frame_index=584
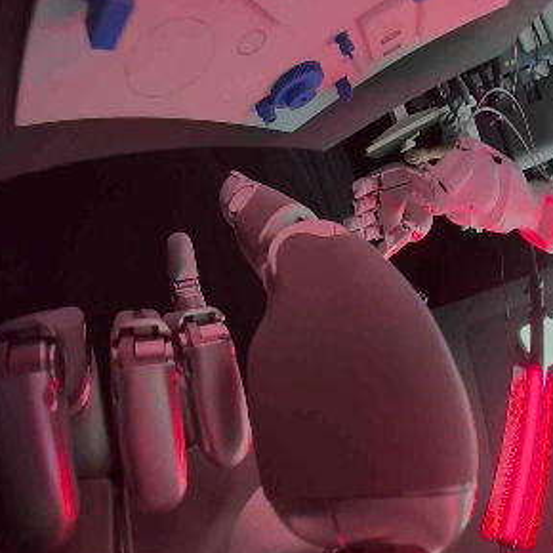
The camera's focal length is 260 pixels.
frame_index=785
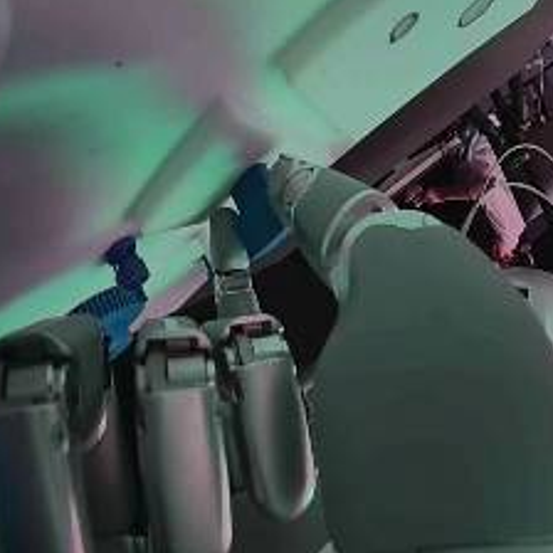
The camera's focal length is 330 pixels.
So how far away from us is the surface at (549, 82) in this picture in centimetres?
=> Around 92.7 centimeters
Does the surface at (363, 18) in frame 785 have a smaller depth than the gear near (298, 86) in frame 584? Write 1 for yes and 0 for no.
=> 1
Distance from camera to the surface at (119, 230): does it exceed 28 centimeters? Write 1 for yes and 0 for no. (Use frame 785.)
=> 0
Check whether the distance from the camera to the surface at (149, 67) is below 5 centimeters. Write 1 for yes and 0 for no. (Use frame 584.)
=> 0
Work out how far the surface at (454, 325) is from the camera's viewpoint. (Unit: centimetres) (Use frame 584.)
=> Around 227.4 centimeters
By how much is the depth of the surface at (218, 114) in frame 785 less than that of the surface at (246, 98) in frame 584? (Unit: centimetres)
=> 14.6 centimeters
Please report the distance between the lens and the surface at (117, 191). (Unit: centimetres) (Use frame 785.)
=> Around 9.8 centimeters
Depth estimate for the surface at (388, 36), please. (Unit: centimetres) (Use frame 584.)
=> Around 22.0 centimeters
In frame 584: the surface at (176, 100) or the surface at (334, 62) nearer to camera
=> The surface at (176, 100)
